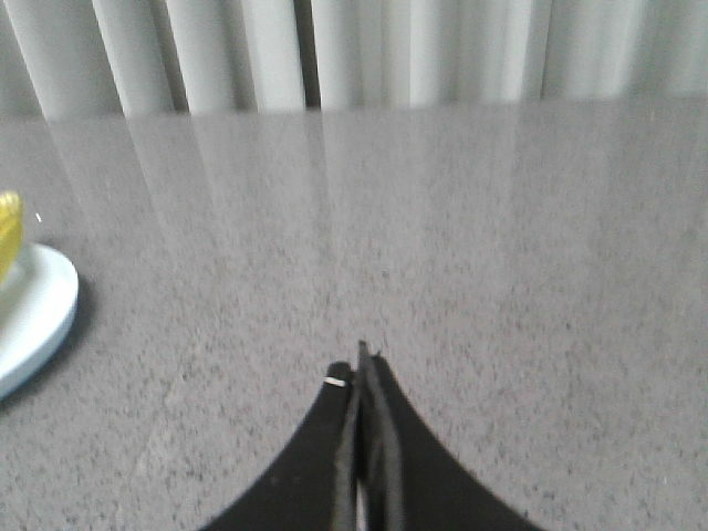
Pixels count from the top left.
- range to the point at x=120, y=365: 32.9 cm
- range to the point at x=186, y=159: 59.3 cm
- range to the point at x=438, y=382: 30.3 cm
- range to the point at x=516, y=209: 45.8 cm
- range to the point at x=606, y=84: 67.0 cm
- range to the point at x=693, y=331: 32.5 cm
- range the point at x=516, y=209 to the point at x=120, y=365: 32.3 cm
